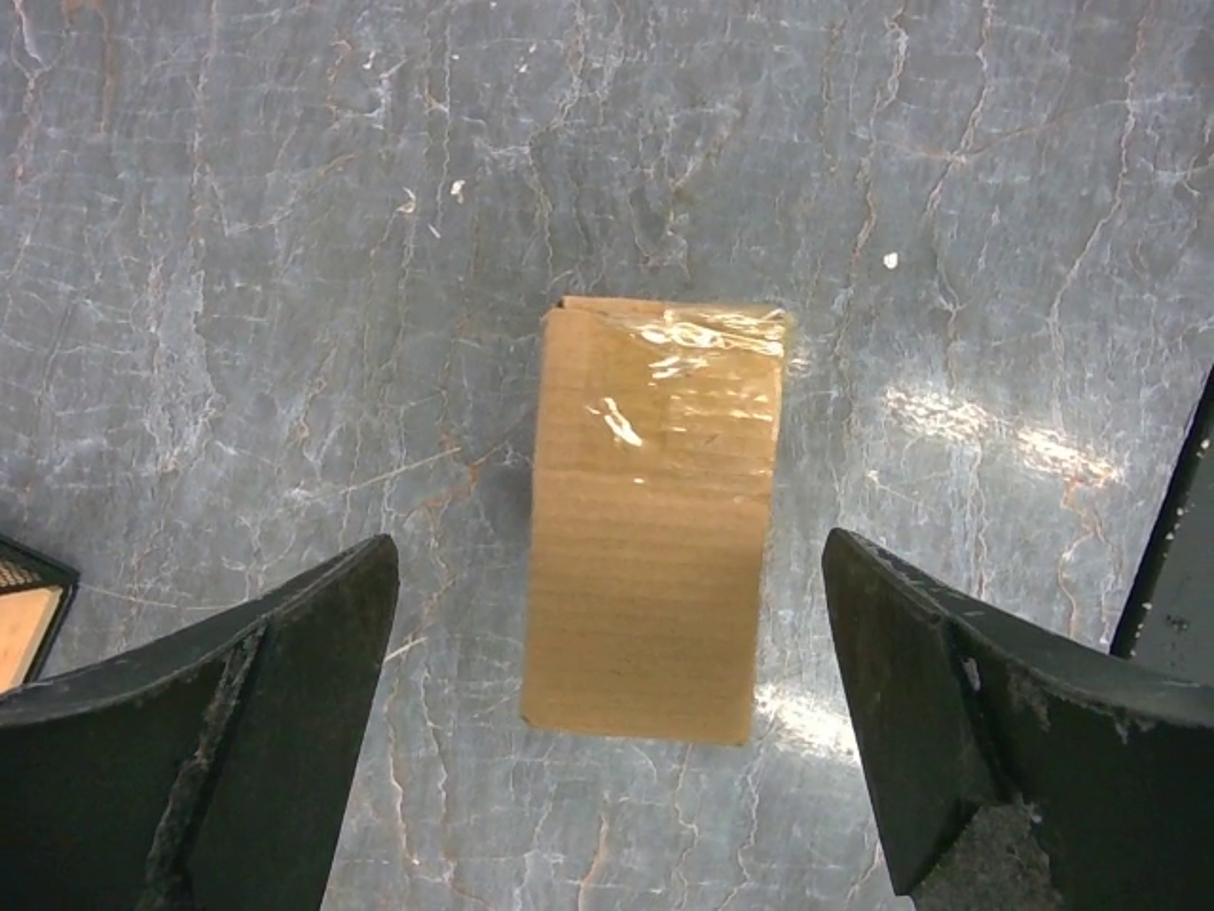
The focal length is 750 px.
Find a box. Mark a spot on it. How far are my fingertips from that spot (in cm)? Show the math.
Where the fingertips would meet: at (609, 551), depth ≈ 14.9 cm
Box: at (659, 393), depth ≈ 15.8 cm
Ahead = object depth − fingertip depth = 15.8 − 14.9 = 0.9 cm
Right of the fingertips ≈ 1.0 cm
Down from the fingertips ≈ -3.2 cm
Straight-line distance = √(ahead² + right² + down²) = √(0.9² + 1.0² + (-3.2)²) = 3.5 cm
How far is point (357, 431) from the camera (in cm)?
34.8
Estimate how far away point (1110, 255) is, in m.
0.333
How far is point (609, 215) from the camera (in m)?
0.345
